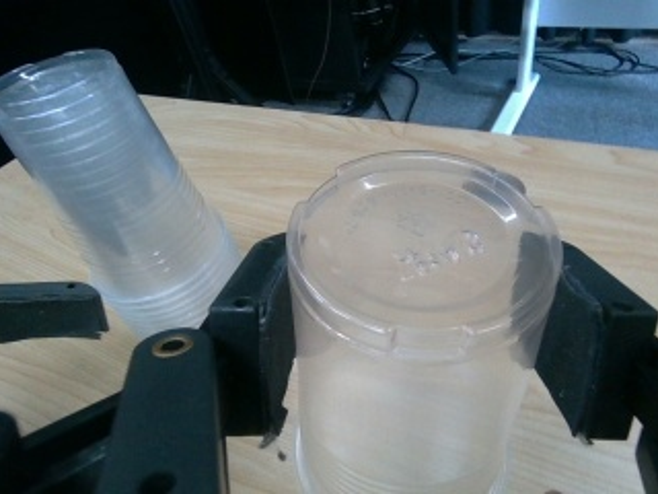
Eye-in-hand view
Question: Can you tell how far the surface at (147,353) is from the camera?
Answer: 7.0 cm

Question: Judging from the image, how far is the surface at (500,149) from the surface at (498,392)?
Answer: 35.4 cm

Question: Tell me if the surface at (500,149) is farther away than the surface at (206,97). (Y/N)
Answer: N

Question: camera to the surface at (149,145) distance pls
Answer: 19.8 cm

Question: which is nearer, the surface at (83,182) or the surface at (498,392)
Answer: the surface at (498,392)

